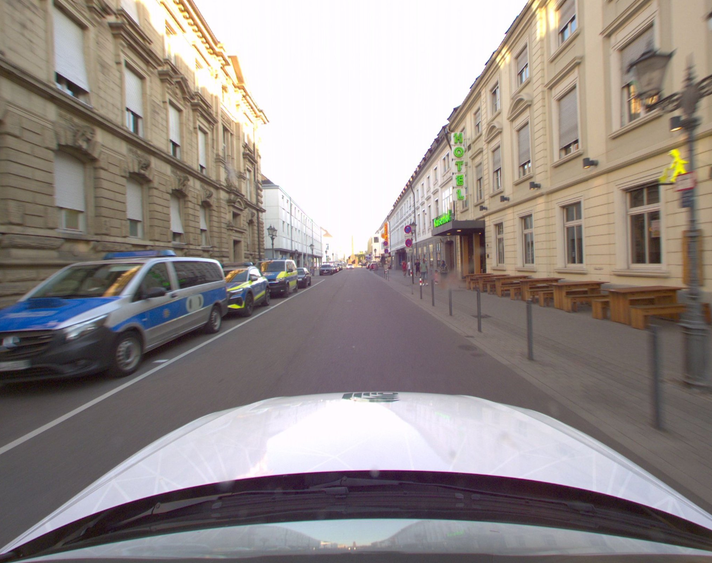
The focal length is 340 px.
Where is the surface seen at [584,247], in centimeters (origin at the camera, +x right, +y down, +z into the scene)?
(754, -111, 1100)

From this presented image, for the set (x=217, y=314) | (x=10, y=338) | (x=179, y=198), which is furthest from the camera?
(x=179, y=198)

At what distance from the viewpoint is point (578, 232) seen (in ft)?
39.6

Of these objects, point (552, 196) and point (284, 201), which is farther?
point (284, 201)

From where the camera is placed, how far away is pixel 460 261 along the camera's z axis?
24604 mm

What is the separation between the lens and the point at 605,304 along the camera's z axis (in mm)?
8270

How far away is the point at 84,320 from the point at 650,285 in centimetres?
1120

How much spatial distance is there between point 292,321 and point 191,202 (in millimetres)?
15072

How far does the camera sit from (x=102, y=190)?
44.7 ft

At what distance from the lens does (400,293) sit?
55.1 feet

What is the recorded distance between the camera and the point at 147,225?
17.0m

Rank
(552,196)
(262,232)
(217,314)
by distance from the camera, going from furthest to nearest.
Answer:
(262,232) > (552,196) > (217,314)

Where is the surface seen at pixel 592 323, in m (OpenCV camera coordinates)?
(5.52, 0.94, 7.84)

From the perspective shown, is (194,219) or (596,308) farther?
(194,219)

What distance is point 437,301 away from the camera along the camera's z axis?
44.3 feet

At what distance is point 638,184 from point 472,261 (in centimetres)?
1583

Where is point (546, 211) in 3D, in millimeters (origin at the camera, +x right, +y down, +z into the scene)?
(7448, -2704, 12943)

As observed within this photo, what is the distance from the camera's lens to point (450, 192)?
87.2 ft

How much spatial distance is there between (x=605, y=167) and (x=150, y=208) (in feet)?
62.1

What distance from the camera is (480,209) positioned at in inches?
737

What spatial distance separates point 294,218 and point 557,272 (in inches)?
1805

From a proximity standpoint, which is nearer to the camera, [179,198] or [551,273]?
[551,273]

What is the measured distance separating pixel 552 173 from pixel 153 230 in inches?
710
